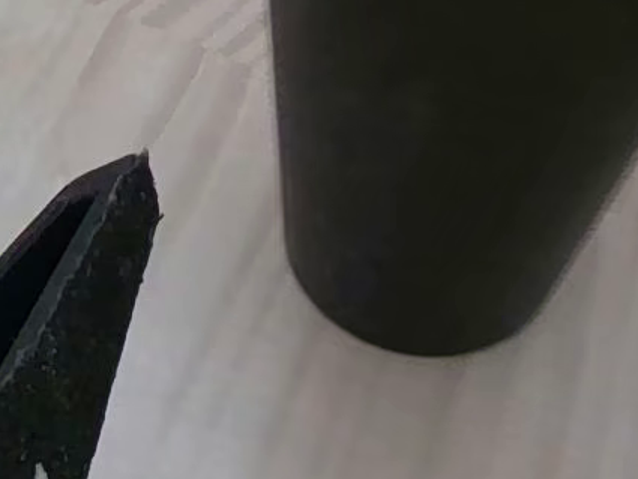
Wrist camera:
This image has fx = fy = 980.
In camera coordinates, the surface at [581, 367] has a depth of 21.0 cm.
The camera sees the cup located at [491, 20] at a depth of 12.8 cm.
The camera sees the surface at [454, 332] at a depth of 20.3 cm.
Along the camera's viewing axis, the surface at [521, 204] is 16.7 cm out.
From where the picture was taken, the surface at [475, 278] is about 18.7 cm away.
The estimated depth of the surface at [397, 221] from the camera is 17.3 cm.
